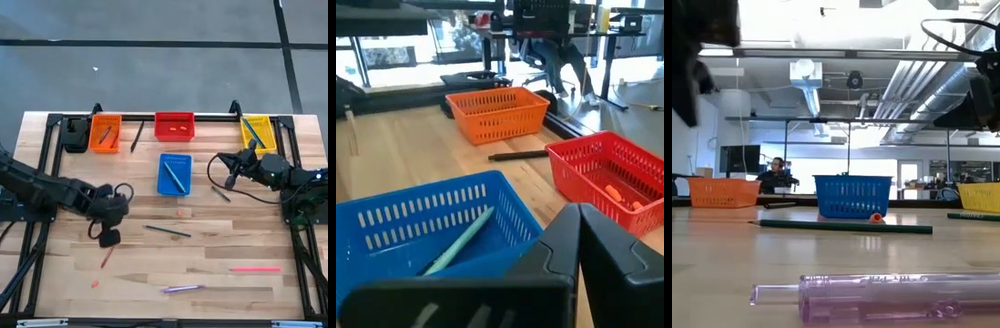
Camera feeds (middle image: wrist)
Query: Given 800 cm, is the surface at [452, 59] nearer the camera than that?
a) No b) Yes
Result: b
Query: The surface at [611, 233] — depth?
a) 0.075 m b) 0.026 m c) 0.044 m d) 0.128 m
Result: a
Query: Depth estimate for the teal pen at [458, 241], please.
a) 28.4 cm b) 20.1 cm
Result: a
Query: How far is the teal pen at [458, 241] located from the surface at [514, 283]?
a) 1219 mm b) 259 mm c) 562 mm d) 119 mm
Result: b
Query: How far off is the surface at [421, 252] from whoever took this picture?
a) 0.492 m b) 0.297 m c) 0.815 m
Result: b
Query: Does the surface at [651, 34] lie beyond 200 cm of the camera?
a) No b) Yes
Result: b
